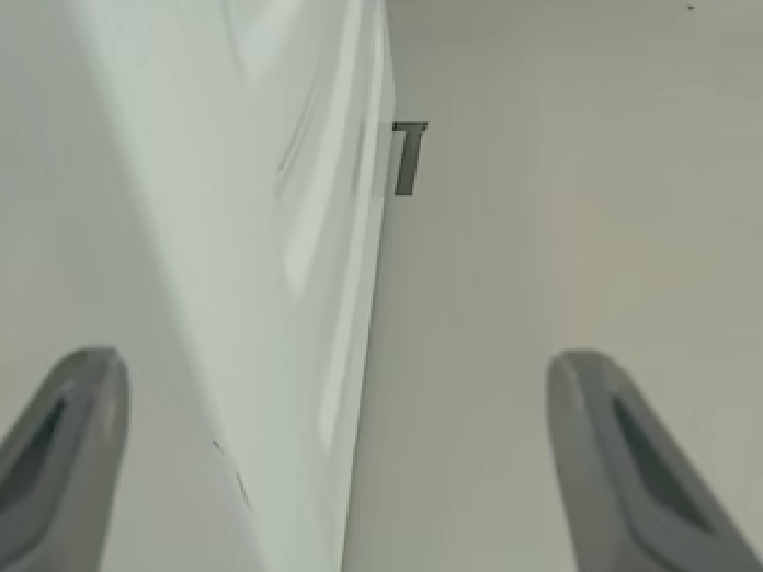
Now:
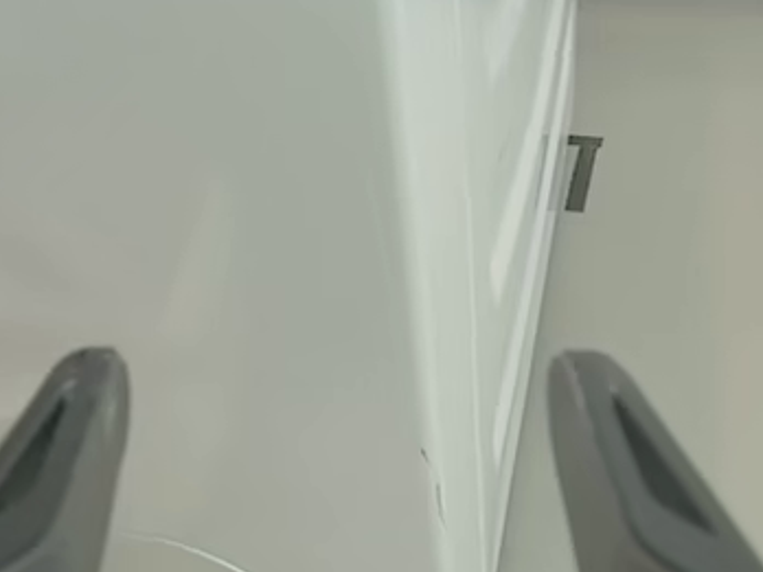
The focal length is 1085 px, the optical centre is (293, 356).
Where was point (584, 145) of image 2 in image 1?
[409, 130]
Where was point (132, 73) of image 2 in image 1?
out of view
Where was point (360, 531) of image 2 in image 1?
[181, 528]
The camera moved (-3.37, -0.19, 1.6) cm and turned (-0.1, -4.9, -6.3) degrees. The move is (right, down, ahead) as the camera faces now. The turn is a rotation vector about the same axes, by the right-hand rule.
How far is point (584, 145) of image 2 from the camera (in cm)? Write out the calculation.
In image 1: (409, 130)
Lens distortion: small
With the camera's turn undone = (409, 130) rotated by (0.1, 4.9, 6.3) degrees = (529, 144)
Shift in x = 529 - 584 = -55 px
Pixels from centre = 529 - 293 = 236 px
Depth = (focal length * move right - pixels from centre * move ahead) / shift = (1085 * (-3.37) - 236 * 1.6) / (-55) = (-3656.45 - 377.6) / (-55) = -4034.05 / (-55) = 73.3 cm
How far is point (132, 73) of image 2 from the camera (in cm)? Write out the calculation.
In image 1: out of view, so can't triangulate
Estimated depth ≈ 24.1 cm
